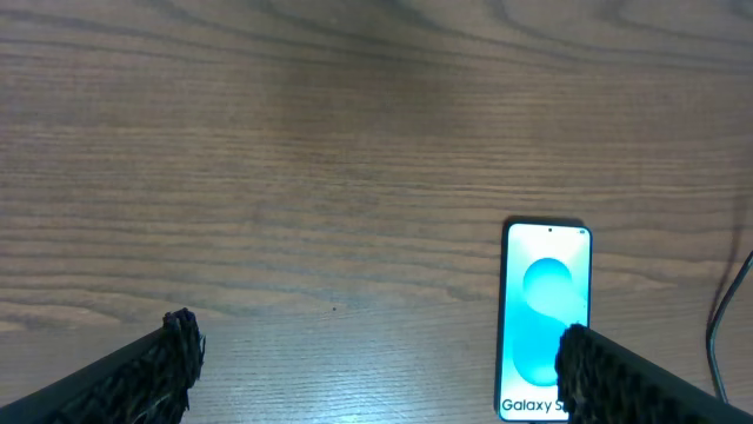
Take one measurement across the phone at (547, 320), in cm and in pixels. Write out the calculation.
Actual span ≈ 7.6 cm
Edges: (499, 318), (589, 322)
Apparent span = √((589 − 499)² + (322 − 318)²) = 90 px
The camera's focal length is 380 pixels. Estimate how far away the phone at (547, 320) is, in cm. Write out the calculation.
Distance from the camera = focal length × actual span ÷ apparent span = 380 × 7.6 ÷ 90 = 32.1 cm
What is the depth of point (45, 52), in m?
0.274
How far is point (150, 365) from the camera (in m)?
0.080
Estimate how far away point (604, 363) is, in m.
0.080
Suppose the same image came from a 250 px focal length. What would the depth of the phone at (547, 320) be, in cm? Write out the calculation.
Distance from the camera = focal length × actual span ÷ apparent span = 250 × 7.6 ÷ 90 = 21.1 cm
